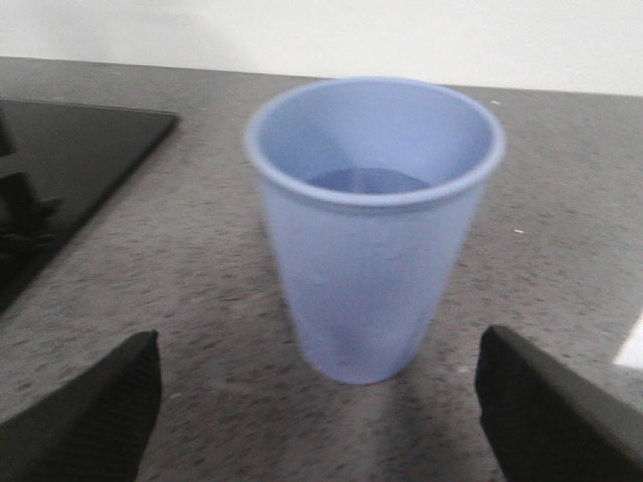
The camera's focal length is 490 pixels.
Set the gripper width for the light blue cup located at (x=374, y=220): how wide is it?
About 7.4 centimeters across.

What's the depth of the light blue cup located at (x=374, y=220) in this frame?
I'd say 13.6 centimeters.

